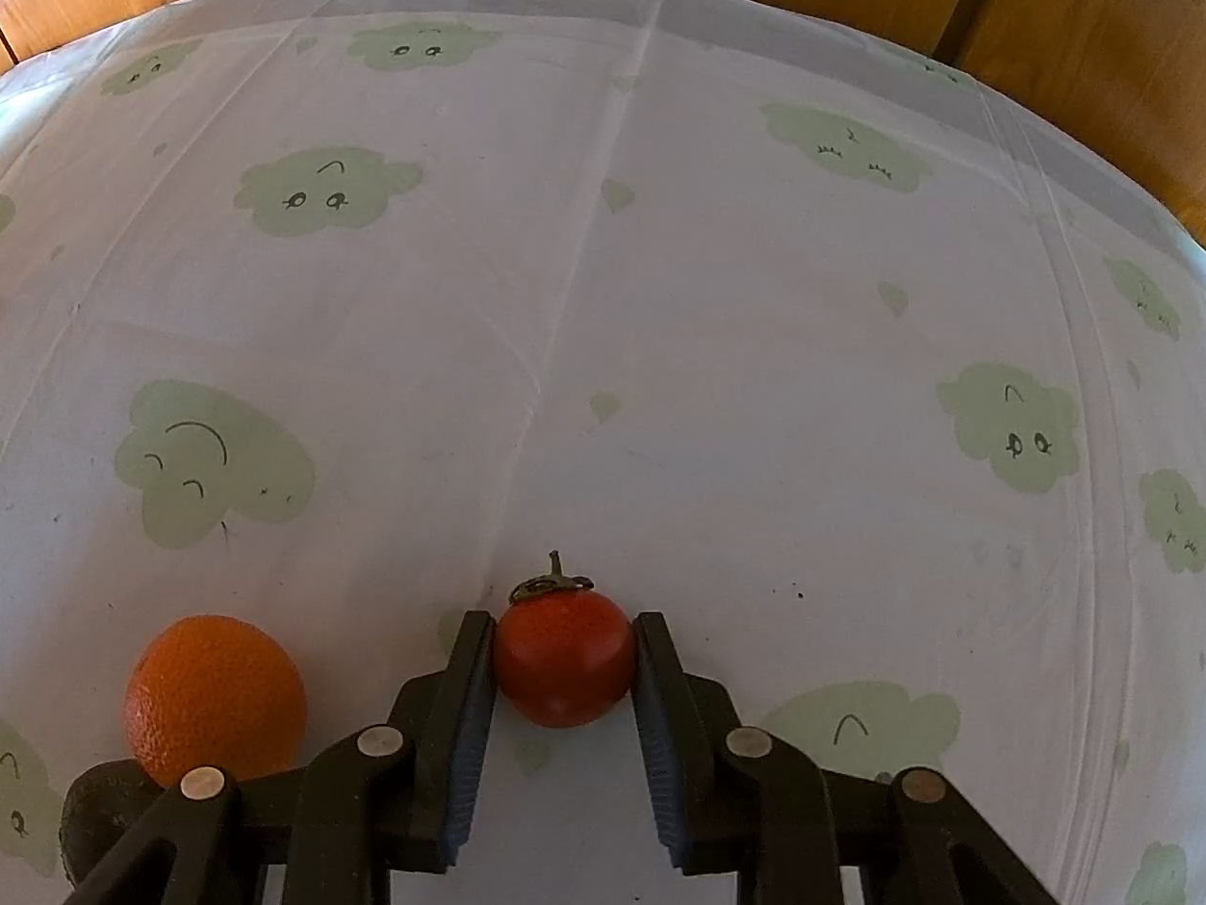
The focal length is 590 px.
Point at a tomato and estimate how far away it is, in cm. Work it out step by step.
Pixel: (561, 640)
Edge pixels: (511, 601), (613, 704)
Apparent size = sqrt((613 - 511)**2 + (704 - 601)**2) = 145 px
Actual size ~ 2.8 cm
Distance = focal length * actual size / apparent size = 590 * 2.8 / 145 = 11.4 cm
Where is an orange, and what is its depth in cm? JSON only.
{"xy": [214, 692], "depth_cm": 8.8}
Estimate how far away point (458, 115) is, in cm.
18.1
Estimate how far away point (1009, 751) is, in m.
0.115
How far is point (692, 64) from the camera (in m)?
0.198
